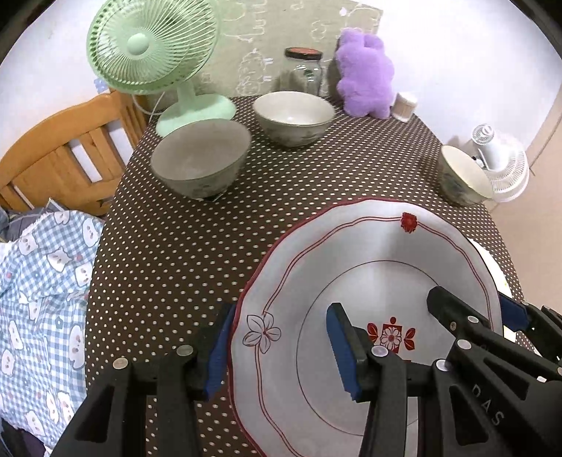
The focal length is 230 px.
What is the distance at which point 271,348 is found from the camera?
97 millimetres

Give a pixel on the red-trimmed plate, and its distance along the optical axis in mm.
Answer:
(371, 271), 127 mm

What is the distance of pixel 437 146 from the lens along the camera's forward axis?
42.7cm

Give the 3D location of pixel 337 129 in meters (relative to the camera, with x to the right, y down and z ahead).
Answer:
(0.109, -0.196, 0.403)

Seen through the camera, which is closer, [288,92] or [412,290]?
[412,290]

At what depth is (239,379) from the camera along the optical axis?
0.270ft

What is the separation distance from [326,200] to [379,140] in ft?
0.722

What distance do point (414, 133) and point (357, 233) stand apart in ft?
1.585

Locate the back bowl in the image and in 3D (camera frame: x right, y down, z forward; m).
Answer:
[294, 117], at (0.023, -0.192, 0.355)

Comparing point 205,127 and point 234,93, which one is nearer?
point 205,127

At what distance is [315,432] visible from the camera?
3.09 inches

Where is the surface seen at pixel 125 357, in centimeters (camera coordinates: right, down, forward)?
(-16.8, 13.2, 16.8)

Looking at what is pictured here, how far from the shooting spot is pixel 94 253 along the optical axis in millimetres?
497

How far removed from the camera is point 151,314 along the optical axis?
0.658 ft

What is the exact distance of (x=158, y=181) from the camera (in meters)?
0.307

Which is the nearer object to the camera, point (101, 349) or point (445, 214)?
point (101, 349)

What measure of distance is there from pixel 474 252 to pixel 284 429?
0.153 m

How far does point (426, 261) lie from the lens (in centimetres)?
12.2

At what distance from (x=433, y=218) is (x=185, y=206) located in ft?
0.903
